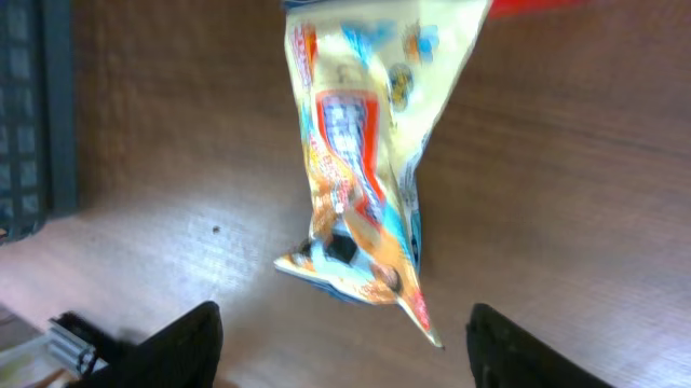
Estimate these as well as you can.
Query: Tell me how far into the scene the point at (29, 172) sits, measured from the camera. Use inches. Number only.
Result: 14.5
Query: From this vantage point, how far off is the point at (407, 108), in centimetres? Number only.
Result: 19.4
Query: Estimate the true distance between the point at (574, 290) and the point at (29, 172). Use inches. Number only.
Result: 19.9
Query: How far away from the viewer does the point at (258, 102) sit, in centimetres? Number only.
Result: 29.1
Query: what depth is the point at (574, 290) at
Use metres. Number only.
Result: 0.213
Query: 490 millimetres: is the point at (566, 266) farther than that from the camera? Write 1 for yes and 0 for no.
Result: 0
